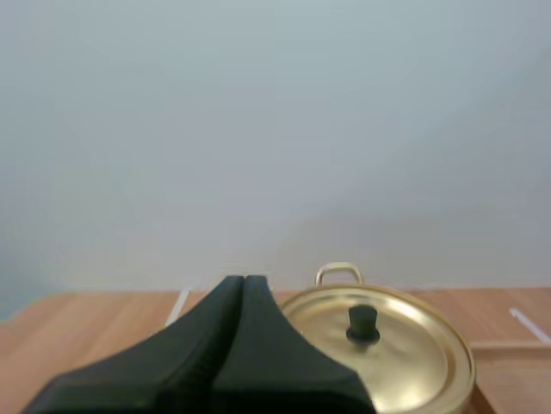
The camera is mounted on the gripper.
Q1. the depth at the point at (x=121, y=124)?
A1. 42.9 centimeters

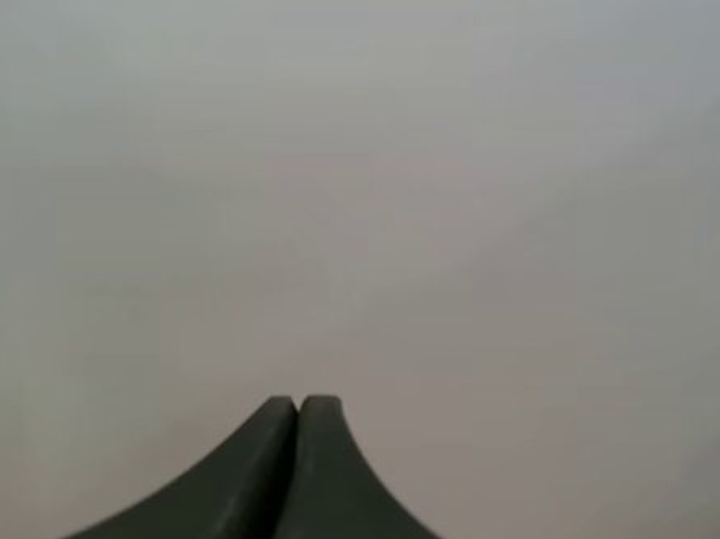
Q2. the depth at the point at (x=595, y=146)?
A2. 37.4 centimeters

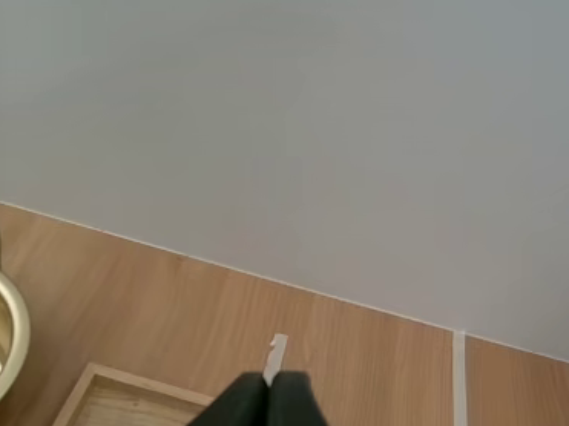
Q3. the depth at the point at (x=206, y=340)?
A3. 49.7 centimeters

